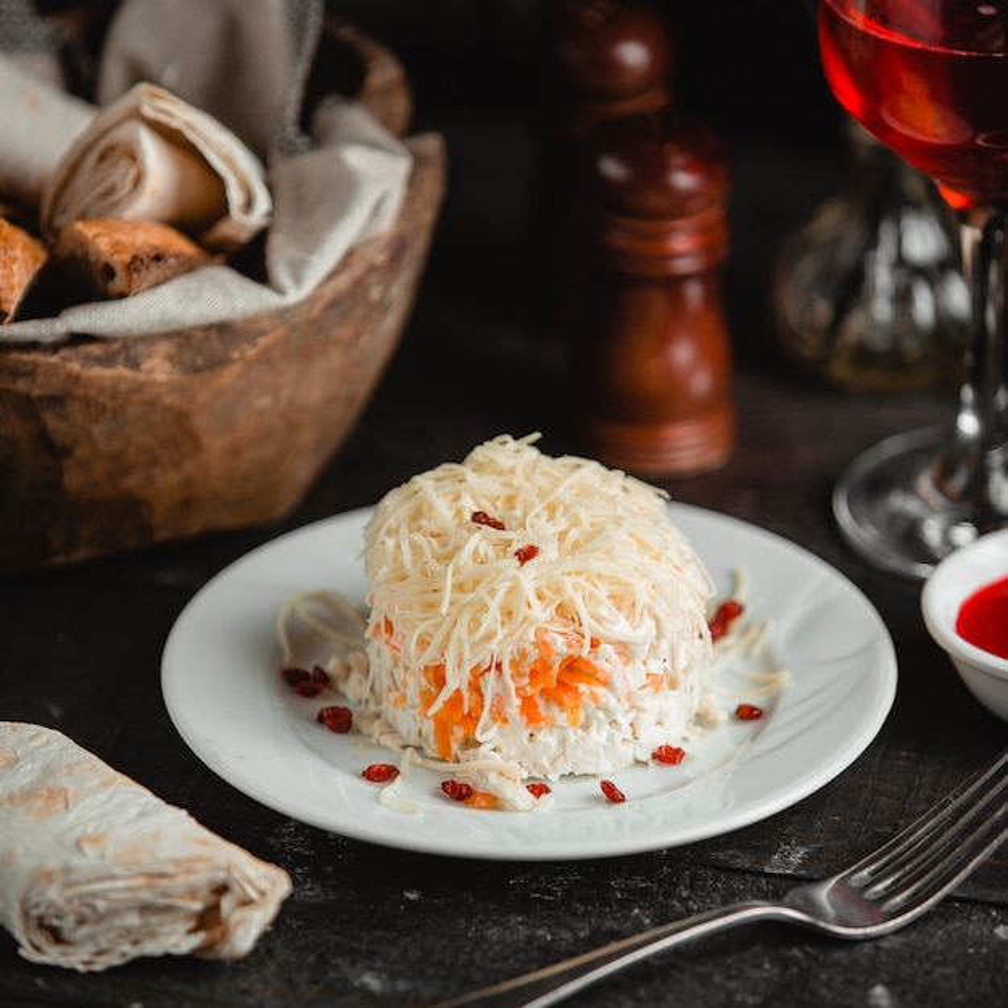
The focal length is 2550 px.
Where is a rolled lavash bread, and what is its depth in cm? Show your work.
Location: (160, 173)
Edges: (60, 160), (268, 187)
Span in pixels = √((268 − 60)² + (187 − 160)²) = 210 px
Real span ≈ 6.9 cm
Depth = focal length × real span ÷ span in pixels = 2550 × 6.9 ÷ 210 = 83.8 cm
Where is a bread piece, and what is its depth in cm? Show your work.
Location: (126, 255)
Edges: (55, 252), (214, 258)
Span in pixels = √((214 − 55)² + (258 − 252)²) = 159 px
Real span ≈ 5.0 cm
Depth = focal length × real span ÷ span in pixels = 2550 × 5.0 ÷ 159 = 80.2 cm
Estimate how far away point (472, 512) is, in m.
0.744
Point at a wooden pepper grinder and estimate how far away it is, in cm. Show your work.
Location: (652, 300)
Edges: (652, 113), (656, 474)
Span in pixels = √((656 − 652)² + (474 − 113)²) = 361 px
Real span ≈ 12.9 cm
Depth = focal length × real span ÷ span in pixels = 2550 × 12.9 ÷ 361 = 91.1 cm
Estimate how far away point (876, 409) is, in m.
0.972
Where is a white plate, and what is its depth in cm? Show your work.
Location: (580, 820)
Edges: (168, 710), (889, 704)
Span in pixels = √((889 − 168)² + (710 − 704)²) = 721 px
Real span ≈ 20.8 cm
Depth = focal length × real span ÷ span in pixels = 2550 × 20.8 ÷ 721 = 73.6 cm
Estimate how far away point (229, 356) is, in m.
0.805
